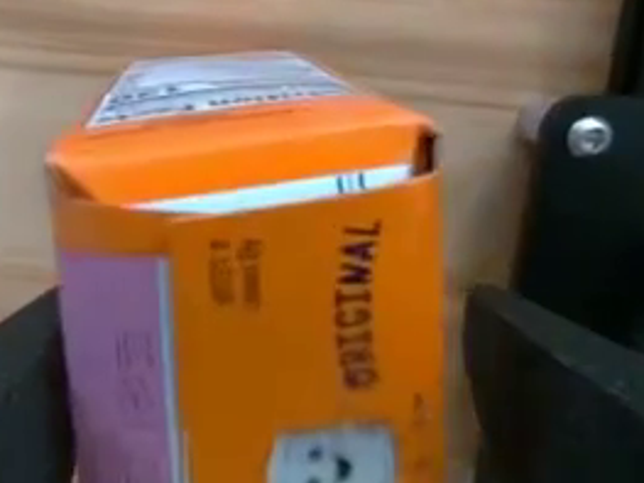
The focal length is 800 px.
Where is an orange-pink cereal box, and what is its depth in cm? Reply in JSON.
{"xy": [253, 359], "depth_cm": 7.8}
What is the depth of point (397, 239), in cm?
7.8
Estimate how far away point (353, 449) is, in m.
0.080
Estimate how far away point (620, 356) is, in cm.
8.1
